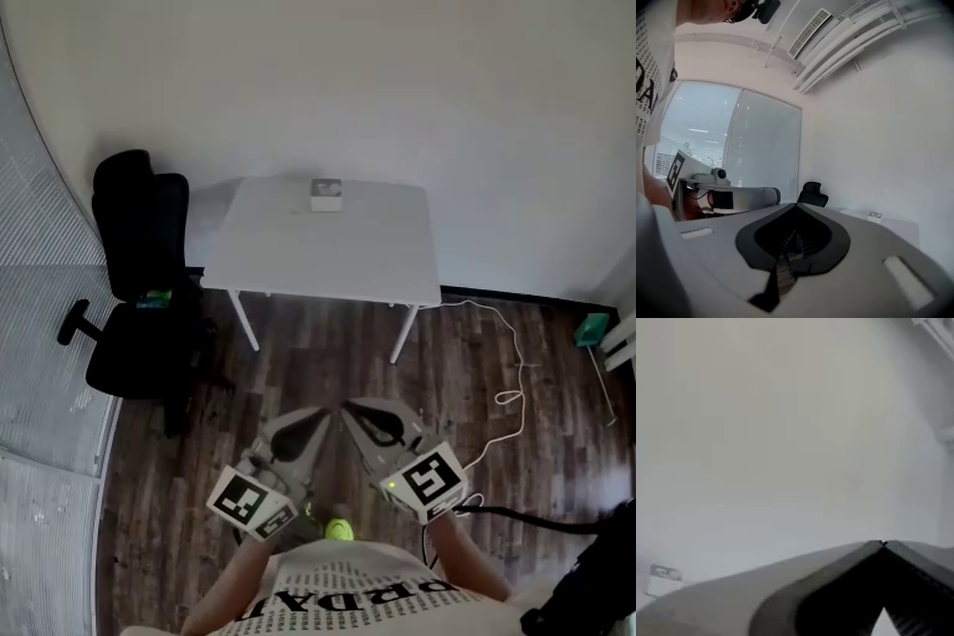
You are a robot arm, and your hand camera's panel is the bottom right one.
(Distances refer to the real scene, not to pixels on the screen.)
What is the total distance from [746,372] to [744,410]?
204 mm

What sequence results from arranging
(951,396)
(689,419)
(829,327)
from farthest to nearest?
1. (951,396)
2. (829,327)
3. (689,419)

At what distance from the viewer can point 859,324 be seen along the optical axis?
146.9cm

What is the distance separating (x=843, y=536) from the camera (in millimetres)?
1456

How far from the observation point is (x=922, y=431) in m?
1.734

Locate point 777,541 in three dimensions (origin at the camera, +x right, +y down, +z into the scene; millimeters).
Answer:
(-100, 339, 1305)

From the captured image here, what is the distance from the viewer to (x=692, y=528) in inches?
45.60

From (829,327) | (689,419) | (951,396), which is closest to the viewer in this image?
(689,419)

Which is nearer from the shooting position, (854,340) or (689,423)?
(689,423)

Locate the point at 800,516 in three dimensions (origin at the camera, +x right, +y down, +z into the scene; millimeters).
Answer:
(26, 219, 1352)

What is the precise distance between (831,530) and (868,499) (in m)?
0.330

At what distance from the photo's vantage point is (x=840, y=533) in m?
1.445

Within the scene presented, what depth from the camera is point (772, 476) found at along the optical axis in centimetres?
128.9

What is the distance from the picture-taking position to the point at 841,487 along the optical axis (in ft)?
4.743

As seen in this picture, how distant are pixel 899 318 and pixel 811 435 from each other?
1.447m

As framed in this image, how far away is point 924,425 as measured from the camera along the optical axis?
1744 mm

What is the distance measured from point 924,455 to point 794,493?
45.67 inches

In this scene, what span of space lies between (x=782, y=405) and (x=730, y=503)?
581 millimetres

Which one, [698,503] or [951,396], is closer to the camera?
[698,503]

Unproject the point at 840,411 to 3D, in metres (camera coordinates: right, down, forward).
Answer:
(0.277, -0.414, 1.429)

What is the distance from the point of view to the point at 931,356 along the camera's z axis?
1806 millimetres

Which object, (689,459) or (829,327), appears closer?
(689,459)

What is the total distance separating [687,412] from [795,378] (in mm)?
615
